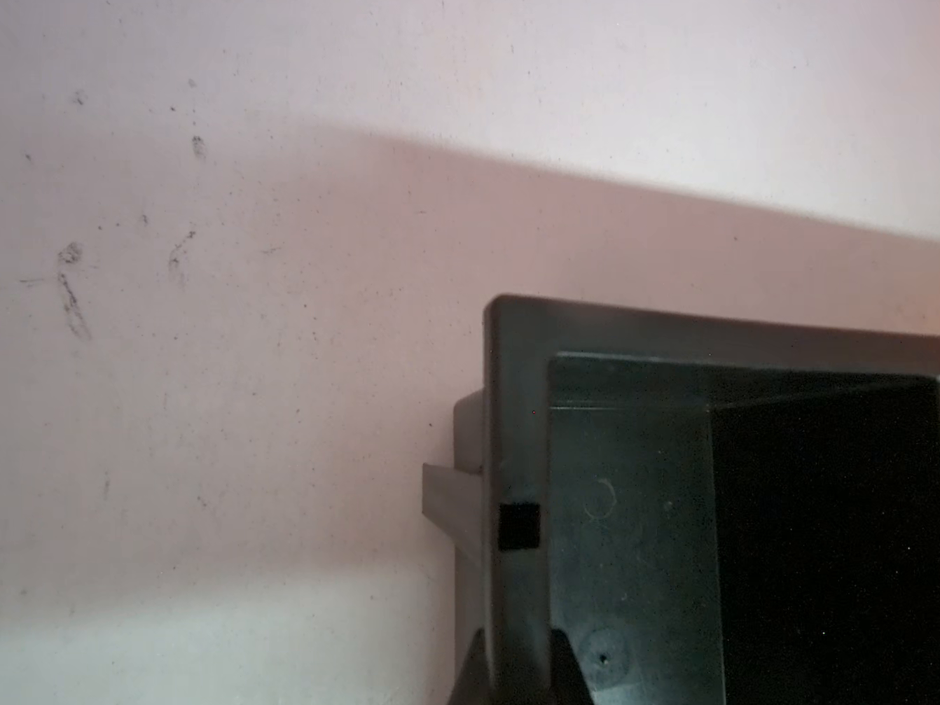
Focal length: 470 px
The end effector points straight at the black bin at [714, 328] after shifting 4 centimeters right and 5 centimeters up.
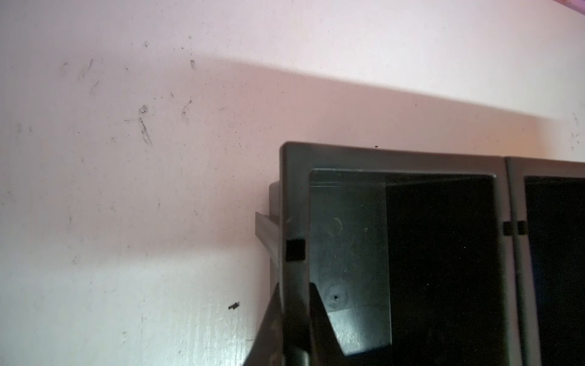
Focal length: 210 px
The end effector points straight at the black container at [294, 196] after shifting 0 centimeters right and 5 centimeters up.
